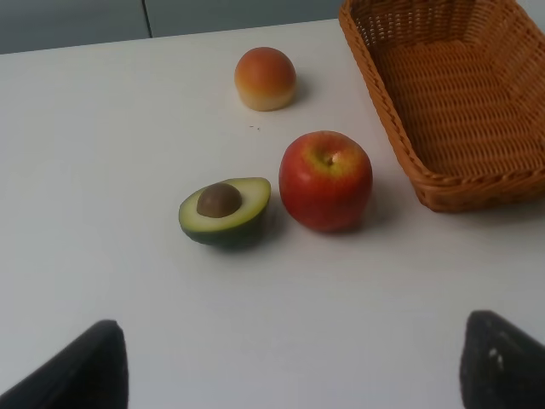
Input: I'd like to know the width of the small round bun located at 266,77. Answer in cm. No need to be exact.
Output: ~7 centimeters
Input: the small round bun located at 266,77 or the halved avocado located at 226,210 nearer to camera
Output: the halved avocado
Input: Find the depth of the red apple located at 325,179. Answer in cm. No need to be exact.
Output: ~42 centimeters
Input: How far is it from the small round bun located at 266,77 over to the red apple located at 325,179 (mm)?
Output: ~173 millimeters
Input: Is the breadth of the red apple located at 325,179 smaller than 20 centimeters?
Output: yes
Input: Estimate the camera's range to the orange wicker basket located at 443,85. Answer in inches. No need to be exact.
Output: ~23 inches
